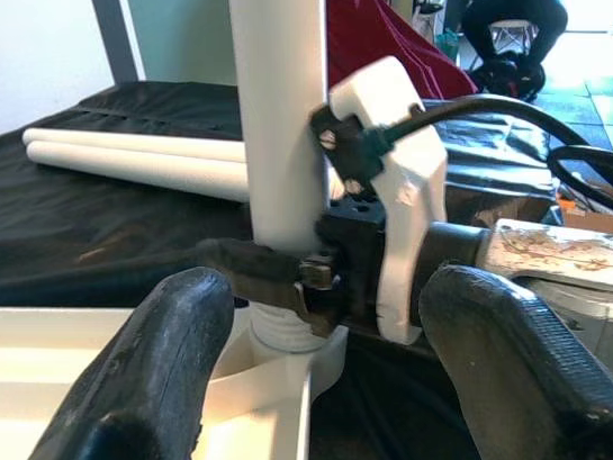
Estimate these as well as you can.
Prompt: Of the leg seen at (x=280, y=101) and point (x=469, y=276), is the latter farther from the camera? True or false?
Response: False

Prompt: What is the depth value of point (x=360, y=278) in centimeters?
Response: 18.4

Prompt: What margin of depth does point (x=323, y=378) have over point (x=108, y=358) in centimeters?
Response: 18.9

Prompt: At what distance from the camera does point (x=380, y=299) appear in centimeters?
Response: 17.7

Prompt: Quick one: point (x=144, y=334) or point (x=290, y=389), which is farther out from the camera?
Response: point (x=290, y=389)

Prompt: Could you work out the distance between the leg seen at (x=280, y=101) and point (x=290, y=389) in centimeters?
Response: 15.3

